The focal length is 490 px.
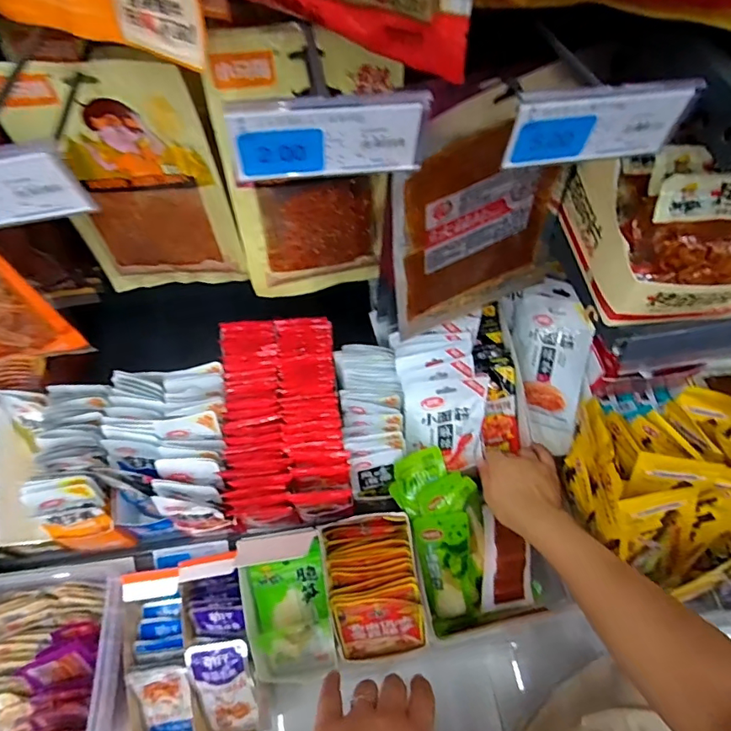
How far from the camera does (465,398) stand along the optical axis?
58.3cm

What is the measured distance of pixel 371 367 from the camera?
0.599m

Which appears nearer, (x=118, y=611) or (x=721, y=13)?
(x=721, y=13)

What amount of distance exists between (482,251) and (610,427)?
0.245m

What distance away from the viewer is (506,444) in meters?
0.671

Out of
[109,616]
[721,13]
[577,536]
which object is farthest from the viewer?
[109,616]

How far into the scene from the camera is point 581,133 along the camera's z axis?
0.893ft

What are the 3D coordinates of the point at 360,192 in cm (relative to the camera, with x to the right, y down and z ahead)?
(-0.5, -17.1, 48.8)

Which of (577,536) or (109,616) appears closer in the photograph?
(577,536)

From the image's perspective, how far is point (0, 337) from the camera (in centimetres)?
43.9

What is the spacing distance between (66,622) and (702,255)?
738 millimetres

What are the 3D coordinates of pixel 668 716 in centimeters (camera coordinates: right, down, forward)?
(21.5, 24.9, 35.0)

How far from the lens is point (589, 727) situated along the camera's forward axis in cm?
52.7

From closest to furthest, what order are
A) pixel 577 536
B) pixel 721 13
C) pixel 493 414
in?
pixel 721 13, pixel 577 536, pixel 493 414

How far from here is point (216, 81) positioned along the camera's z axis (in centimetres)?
39.0

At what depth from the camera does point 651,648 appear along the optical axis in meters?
0.373

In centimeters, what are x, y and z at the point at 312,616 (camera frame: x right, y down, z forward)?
(-6.2, 28.9, 56.9)

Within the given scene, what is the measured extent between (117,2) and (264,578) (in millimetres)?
522

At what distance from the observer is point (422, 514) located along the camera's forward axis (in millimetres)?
573

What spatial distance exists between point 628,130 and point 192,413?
49.0 cm

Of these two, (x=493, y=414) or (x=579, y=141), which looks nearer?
(x=579, y=141)

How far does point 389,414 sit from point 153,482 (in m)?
0.269

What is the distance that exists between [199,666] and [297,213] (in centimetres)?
50.1
